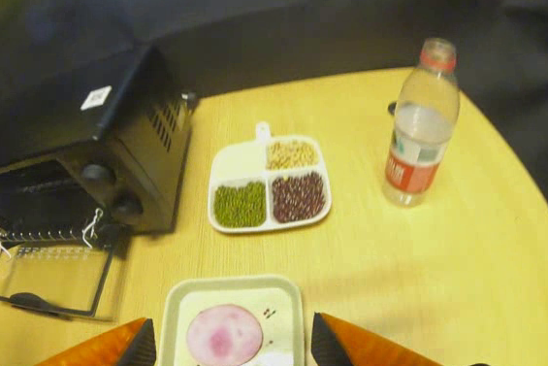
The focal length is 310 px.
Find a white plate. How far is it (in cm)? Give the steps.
Location: (238, 169)
Edge pixels: (210, 181), (326, 171)
Apparent size = √((326 − 210)² + (181 − 171)²) = 116 px
True size ≈ 15.5 cm
Distance from the camera = focal length × true size / apparent size = 310 × 15.5 / 116 = 41.4 cm
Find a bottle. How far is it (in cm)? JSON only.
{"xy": [427, 106], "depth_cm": 21.7}
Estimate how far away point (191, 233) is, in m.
0.393
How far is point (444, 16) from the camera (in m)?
0.357
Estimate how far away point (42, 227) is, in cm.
40.3
